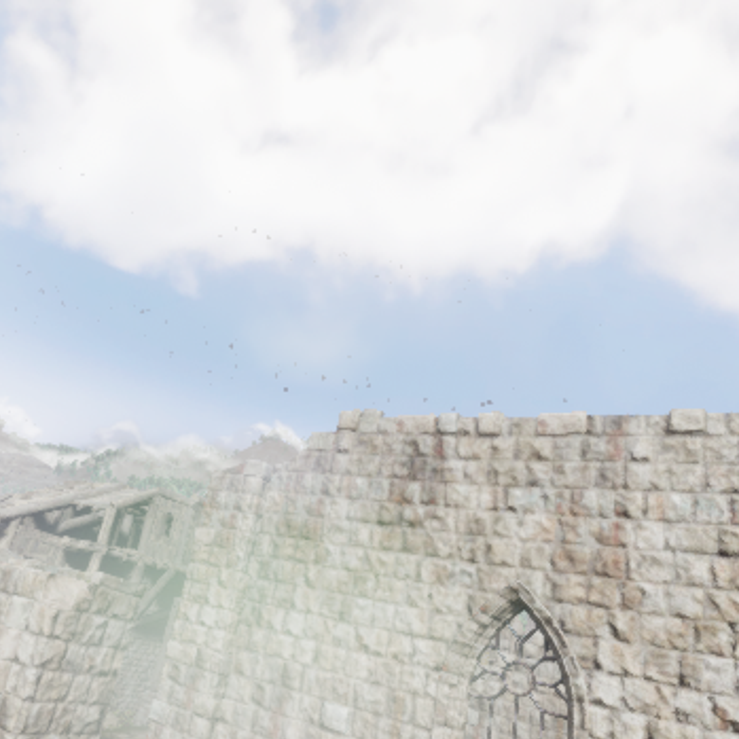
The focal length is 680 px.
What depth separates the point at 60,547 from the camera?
87.9 feet

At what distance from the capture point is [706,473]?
382 inches

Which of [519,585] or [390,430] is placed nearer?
[519,585]

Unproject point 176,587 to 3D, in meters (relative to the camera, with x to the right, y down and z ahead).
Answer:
(-8.70, 9.89, 28.93)

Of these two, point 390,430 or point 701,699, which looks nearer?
point 701,699

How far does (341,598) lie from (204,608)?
274 cm

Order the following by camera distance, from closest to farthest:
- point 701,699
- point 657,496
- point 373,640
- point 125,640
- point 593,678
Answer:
point 701,699
point 593,678
point 657,496
point 373,640
point 125,640

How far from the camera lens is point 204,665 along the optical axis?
1152cm

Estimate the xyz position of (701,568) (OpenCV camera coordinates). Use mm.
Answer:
(4237, 2645, 9182)

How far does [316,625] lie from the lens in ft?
36.9

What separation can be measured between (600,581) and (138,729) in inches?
786

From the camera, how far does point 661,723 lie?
28.3 feet

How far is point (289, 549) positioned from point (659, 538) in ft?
19.9

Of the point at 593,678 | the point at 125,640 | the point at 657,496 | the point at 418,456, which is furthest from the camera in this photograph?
the point at 125,640

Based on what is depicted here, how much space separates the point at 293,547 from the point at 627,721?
5.87 m

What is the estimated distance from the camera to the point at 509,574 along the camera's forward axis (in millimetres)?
10264

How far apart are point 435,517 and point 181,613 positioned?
5191 mm

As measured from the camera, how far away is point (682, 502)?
9.64 metres

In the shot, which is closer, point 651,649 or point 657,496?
point 651,649

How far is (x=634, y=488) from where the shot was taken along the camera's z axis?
32.8 ft

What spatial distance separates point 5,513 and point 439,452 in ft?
68.0

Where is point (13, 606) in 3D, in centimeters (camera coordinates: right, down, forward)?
(-769, 517, 1355)

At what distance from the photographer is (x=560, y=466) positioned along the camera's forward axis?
10.6 m
